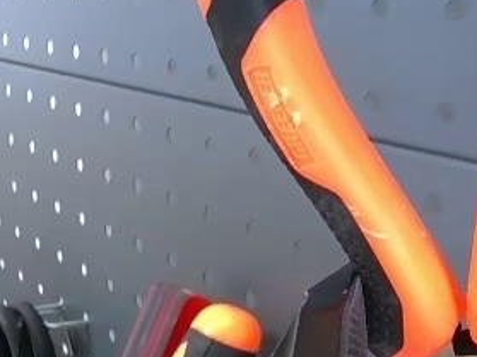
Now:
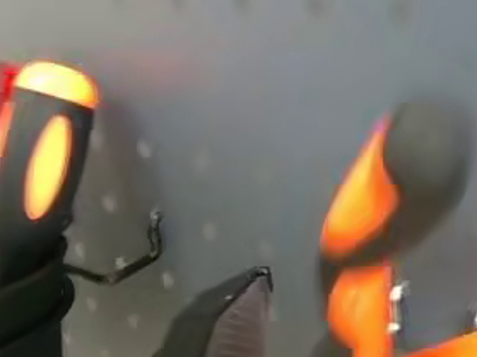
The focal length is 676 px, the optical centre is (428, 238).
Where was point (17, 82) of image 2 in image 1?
[194, 324]
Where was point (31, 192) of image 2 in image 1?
out of view
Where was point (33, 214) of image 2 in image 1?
out of view
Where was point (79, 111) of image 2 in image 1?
out of view
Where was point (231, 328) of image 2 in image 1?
on the gripper
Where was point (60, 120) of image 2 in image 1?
out of view
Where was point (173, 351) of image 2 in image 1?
on the gripper
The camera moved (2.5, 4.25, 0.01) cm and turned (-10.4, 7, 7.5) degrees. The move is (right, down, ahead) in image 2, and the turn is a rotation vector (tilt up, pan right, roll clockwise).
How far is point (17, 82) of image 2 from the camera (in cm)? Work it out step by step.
Match in image 1: (194, 324)
Lens distortion: too large to triangulate
Depth by eye ≈ 18.0 cm
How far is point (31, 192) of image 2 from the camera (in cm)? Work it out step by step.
Match in image 1: out of view, so can't triangulate
Depth by eye ≈ 18.1 cm
